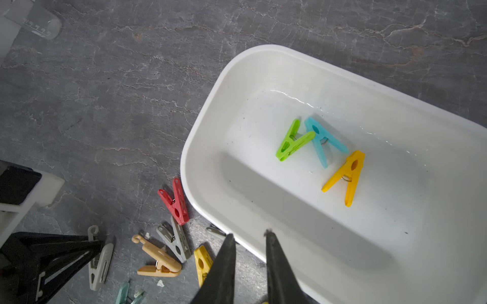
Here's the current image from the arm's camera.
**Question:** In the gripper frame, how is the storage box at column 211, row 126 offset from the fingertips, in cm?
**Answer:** The hand-frame displacement from the fingertips to the storage box at column 211, row 126 is 3.8 cm left, 2.7 cm up and 10.5 cm forward.

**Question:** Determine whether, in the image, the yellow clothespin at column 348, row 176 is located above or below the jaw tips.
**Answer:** In the image, the yellow clothespin at column 348, row 176 is above the jaw tips.

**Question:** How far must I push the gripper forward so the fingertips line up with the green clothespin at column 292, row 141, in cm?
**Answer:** The forward offset of the green clothespin at column 292, row 141 from the gripper's fingertips along the gripper's axis is 11.5 cm.

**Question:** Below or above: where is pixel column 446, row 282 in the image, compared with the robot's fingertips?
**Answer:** Pixel column 446, row 282 appears below the robot's fingertips in the image.

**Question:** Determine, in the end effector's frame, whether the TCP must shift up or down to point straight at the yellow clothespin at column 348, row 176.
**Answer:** To aim directly at the yellow clothespin at column 348, row 176, the end effector must shift, in its own frame, down.

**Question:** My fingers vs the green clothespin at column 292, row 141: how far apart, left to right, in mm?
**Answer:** The lateral shift required before the jaws line up with the green clothespin at column 292, row 141 is 51 mm right.

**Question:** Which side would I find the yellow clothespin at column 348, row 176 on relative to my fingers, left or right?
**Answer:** With the gripper as reference, the yellow clothespin at column 348, row 176 sits to the right.

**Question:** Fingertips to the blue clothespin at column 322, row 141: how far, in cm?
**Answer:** The blue clothespin at column 322, row 141 lies roughly 14.6 cm from the fingertips.

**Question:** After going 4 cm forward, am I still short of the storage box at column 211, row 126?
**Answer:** yes

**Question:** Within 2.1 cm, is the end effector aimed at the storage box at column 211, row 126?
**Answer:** no

